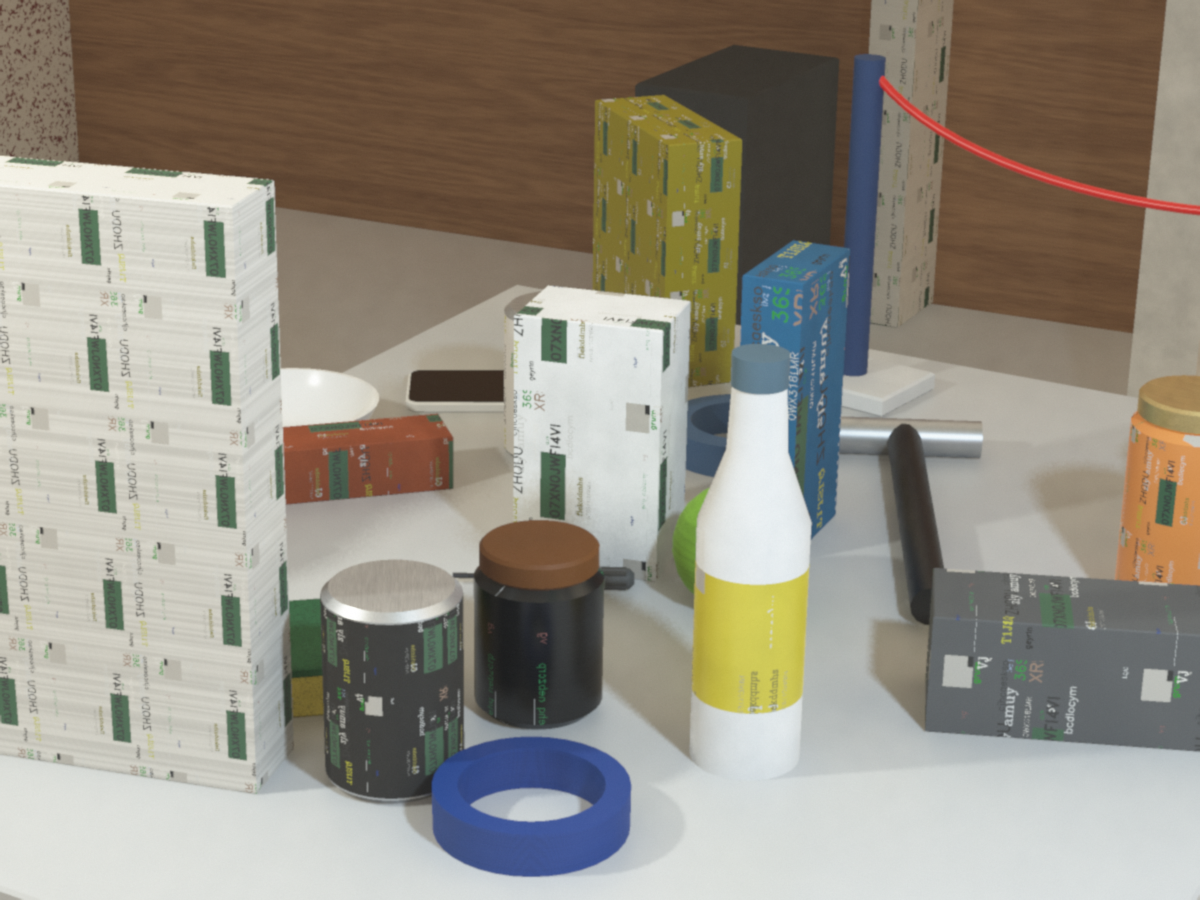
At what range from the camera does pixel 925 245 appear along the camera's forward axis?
444.6 cm

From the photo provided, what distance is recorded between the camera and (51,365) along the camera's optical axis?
120.4 cm

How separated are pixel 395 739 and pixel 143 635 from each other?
0.14 m

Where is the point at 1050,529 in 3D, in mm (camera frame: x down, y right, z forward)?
(53, 302, 1610)

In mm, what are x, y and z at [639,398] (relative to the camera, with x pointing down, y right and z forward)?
(-32, 24, 1479)

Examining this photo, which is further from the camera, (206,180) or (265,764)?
(265,764)

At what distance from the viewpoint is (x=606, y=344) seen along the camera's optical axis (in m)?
1.47

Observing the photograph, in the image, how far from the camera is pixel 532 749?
1265mm

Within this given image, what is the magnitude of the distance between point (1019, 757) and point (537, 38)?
3.55 meters

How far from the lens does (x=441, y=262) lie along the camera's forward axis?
186.78 inches

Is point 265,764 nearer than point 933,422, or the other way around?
point 265,764

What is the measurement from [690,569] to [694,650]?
176 millimetres

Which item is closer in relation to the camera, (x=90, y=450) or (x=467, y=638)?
(x=90, y=450)

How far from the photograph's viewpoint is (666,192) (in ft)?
5.89

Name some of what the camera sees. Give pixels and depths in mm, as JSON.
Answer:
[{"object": "jar", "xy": [538, 624], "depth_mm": 1305}]

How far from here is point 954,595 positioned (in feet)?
4.40

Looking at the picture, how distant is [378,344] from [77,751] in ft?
9.88

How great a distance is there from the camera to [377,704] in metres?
1.23
